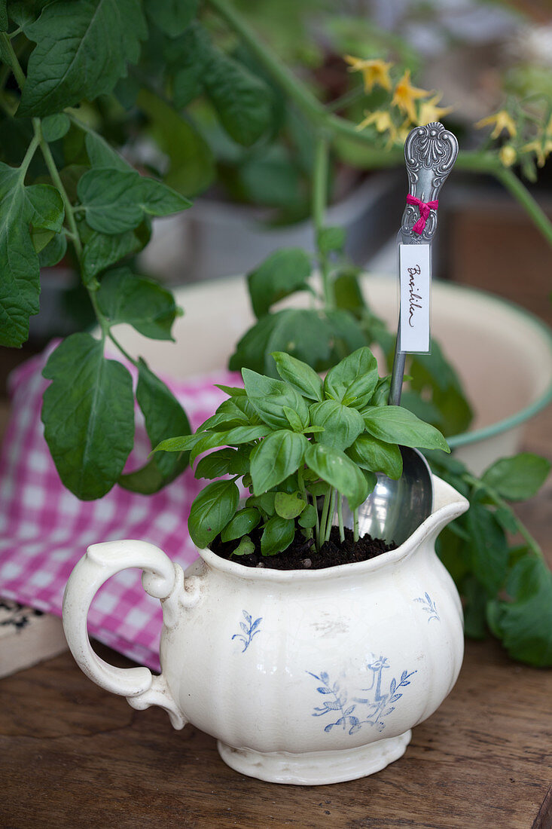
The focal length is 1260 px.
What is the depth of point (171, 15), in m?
0.602
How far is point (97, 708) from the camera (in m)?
0.595
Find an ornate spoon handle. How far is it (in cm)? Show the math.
Pixel: (422, 205)
Endpoints: (390, 404), (435, 123)
Size in the image = √((435 − 390)² + (404 − 123)²) = 285 px
Physical size ≈ 11.5 cm
Distance = focal length × physical size ÷ size in the image = 1260 × 11.5 ÷ 285 = 50.8 cm
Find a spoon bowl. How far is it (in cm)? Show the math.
Pixel: (397, 502)
Endpoints: (361, 536), (428, 464)
Size in the image = √((428 − 361)² + (536 − 464)²) = 98 px
Physical size ≈ 4.2 cm
Distance = focal length × physical size ÷ size in the image = 1260 × 4.2 ÷ 98 = 54.0 cm
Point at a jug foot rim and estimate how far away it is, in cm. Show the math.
Pixel: (316, 763)
Endpoints: (227, 764), (401, 756)
Size in the image = √((401 − 227)² + (764 − 756)²) = 174 px
Physical size ≈ 7.4 cm
Distance = focal length × physical size ÷ size in the image = 1260 × 7.4 ÷ 174 = 53.6 cm
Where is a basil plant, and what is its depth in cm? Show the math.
Pixel: (296, 452)
Endpoints: (191, 506), (401, 407)
Size in the image = √((401 − 191)² + (506 − 407)²) = 232 px
Physical size ≈ 9.2 cm
Distance = focal length × physical size ÷ size in the image = 1260 × 9.2 ÷ 232 = 50.0 cm
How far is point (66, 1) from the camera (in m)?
0.519
